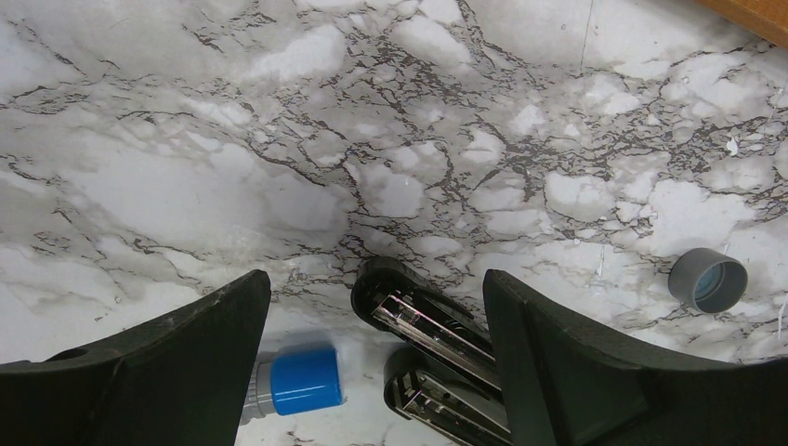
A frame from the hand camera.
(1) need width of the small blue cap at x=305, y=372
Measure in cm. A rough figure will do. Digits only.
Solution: 3
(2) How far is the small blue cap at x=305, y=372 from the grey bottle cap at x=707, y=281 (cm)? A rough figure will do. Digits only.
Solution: 22
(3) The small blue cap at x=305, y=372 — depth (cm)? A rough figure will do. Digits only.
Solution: 19
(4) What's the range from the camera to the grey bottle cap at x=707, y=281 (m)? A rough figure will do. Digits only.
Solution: 0.22
